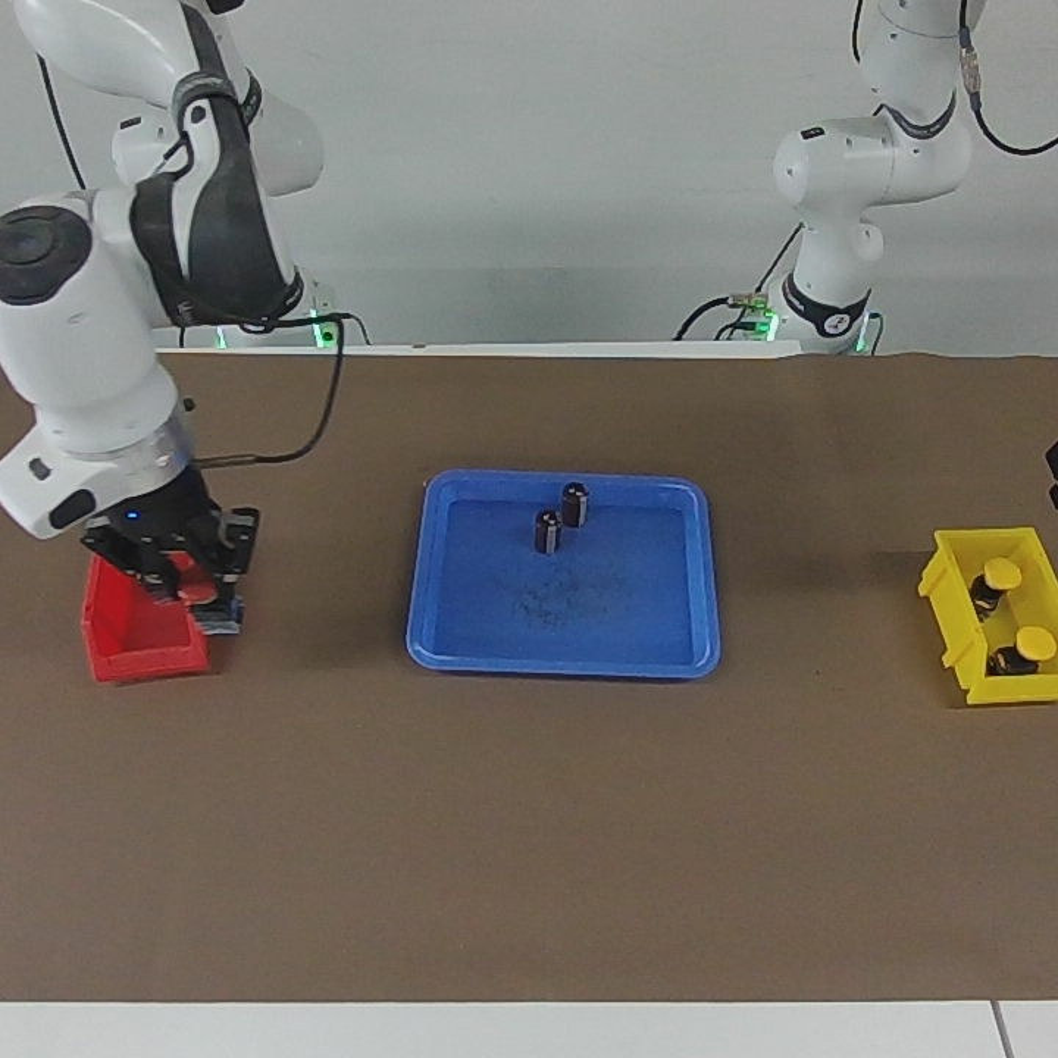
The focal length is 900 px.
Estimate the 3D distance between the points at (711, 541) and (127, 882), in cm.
69.9
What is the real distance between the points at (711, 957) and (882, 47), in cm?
96.2
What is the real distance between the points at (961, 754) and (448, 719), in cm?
52.4
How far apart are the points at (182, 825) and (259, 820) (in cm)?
7.2
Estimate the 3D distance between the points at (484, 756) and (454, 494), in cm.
32.9
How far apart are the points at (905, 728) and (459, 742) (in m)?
0.461
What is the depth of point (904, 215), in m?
1.834
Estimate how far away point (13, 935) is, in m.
0.805
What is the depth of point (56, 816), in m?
0.867
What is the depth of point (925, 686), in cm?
95.7
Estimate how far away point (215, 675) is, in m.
0.953
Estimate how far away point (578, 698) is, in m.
0.946
